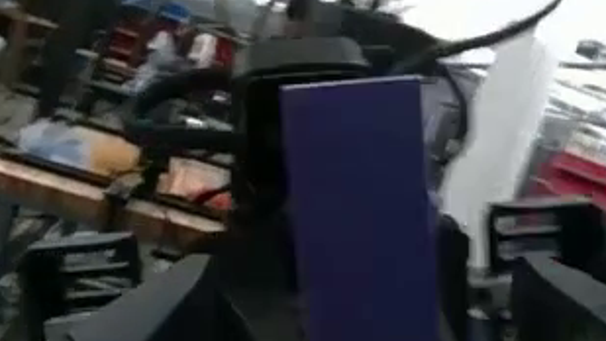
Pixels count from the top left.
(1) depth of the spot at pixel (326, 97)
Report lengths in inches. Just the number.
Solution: 4.3
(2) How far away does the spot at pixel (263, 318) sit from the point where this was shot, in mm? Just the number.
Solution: 157
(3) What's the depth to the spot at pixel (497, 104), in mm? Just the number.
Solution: 4742
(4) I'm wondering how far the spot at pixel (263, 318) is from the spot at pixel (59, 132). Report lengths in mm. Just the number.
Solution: 2043
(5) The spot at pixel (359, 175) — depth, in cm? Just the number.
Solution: 11.3
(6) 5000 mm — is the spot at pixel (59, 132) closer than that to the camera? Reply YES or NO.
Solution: YES
